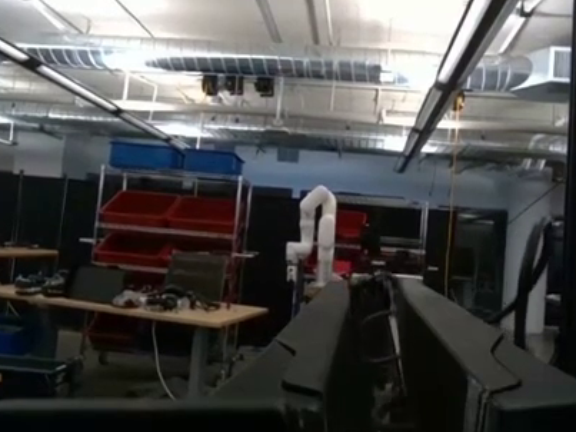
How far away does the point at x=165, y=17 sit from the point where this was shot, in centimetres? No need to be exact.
I'd say 378 cm.
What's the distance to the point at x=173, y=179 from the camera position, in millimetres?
3687 mm or so.
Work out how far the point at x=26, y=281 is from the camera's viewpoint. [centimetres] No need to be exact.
Close to 317 cm.
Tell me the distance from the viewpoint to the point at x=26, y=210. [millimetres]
Estimated at 4597 mm.
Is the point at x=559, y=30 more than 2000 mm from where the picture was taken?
yes
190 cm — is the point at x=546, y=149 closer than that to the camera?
no
